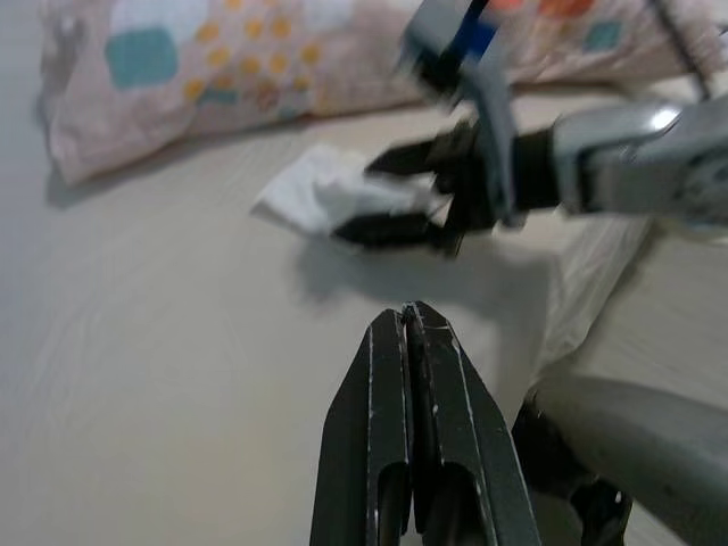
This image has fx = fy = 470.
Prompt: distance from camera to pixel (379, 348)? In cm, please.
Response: 8.4cm

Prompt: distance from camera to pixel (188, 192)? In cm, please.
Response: 36.6cm

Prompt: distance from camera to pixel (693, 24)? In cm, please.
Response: 48.0cm

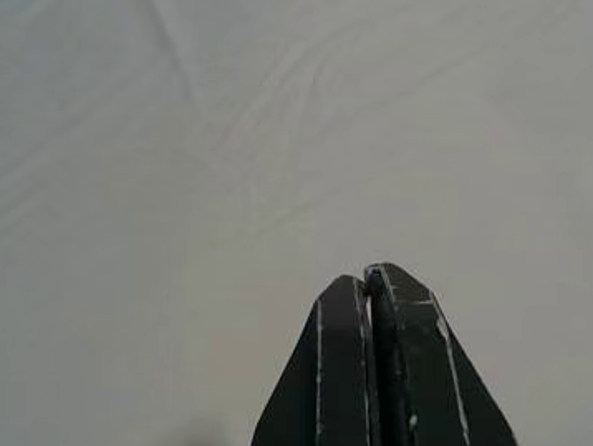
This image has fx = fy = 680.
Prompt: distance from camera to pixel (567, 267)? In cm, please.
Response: 24.1cm

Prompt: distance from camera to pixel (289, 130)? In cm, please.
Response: 30.2cm

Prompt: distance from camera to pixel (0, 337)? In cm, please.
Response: 29.3cm

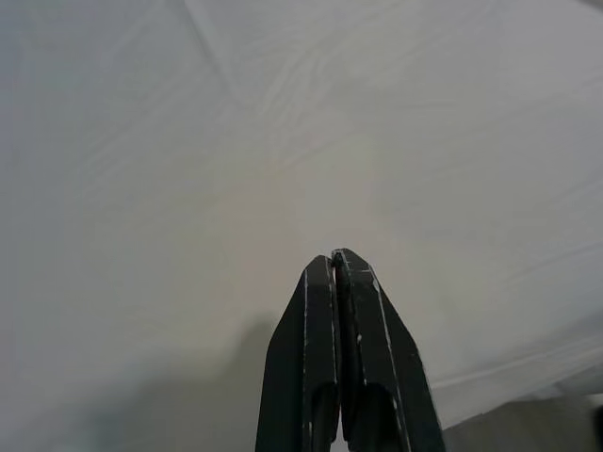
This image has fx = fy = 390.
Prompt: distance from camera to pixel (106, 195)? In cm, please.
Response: 25.9cm

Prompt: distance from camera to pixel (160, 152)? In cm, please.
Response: 26.3cm

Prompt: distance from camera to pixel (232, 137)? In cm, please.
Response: 25.1cm

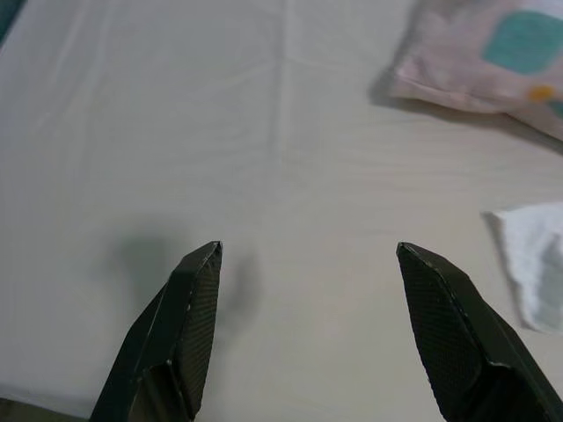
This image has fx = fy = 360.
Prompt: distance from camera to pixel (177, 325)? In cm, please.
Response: 7.3cm

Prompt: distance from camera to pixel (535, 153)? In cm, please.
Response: 32.0cm

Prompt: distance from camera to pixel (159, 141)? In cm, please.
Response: 38.0cm

